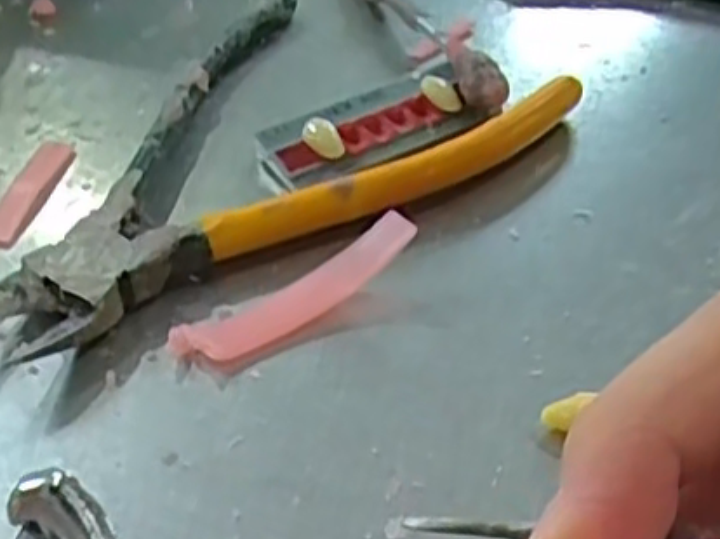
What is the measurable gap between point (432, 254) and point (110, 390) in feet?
0.241

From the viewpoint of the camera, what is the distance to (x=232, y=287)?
21.3 cm

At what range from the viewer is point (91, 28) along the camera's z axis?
30.2 centimetres

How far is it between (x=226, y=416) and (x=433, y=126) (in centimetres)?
9.9

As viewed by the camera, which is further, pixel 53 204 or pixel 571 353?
pixel 53 204

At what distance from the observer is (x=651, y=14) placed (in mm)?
298

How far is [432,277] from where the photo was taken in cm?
21.2

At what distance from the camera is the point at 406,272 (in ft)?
0.698

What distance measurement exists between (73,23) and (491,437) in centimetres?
19.7

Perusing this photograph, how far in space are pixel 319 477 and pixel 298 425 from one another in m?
0.013

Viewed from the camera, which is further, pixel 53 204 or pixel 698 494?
pixel 53 204

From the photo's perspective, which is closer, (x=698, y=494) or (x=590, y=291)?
(x=698, y=494)

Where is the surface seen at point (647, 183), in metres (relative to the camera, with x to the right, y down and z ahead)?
(0.067, -0.020, 0.236)

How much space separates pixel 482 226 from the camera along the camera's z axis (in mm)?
224

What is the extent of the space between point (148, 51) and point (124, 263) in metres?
0.108

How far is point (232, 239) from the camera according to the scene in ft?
0.705

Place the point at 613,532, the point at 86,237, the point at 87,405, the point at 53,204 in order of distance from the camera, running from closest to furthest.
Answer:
1. the point at 613,532
2. the point at 87,405
3. the point at 86,237
4. the point at 53,204

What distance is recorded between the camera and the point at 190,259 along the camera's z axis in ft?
0.697

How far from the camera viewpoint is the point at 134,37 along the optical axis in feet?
0.974

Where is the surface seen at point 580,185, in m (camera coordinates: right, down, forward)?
(0.051, -0.020, 0.233)

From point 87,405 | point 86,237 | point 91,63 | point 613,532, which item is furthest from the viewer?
point 91,63

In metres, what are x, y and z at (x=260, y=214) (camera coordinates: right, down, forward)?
(-0.022, -0.012, 0.216)

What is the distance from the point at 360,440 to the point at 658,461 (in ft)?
0.239
